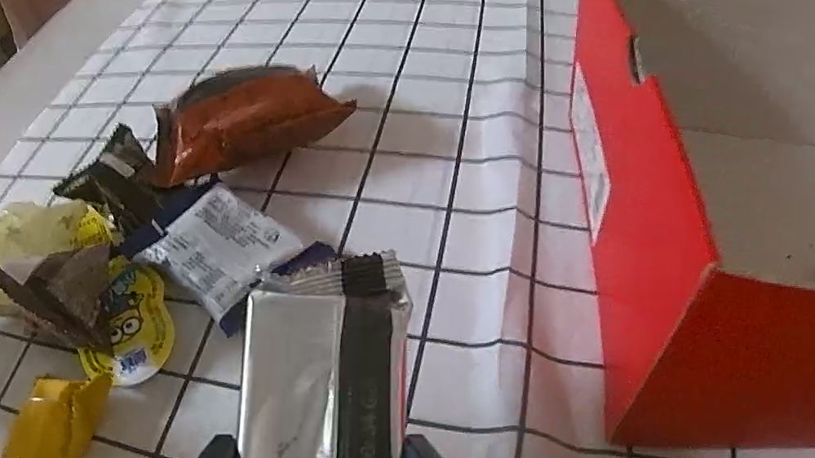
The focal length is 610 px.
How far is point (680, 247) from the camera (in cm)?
14.6
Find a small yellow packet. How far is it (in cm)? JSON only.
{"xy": [55, 426], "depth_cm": 22.5}
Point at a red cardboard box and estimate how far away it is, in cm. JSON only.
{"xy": [752, 117], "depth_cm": 28.1}
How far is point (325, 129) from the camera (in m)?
0.31
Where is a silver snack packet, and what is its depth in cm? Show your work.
Pixel: (322, 419)
Edge pixels: (239, 430), (402, 438)
Span in the image = sqrt((402 - 239)**2 + (438 - 430)**2) = 163 px
Actual span ~ 3.2 cm
Distance from the camera = focal length * actual span / span in the image = 610 * 3.2 / 163 = 12.0 cm
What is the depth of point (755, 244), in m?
0.25
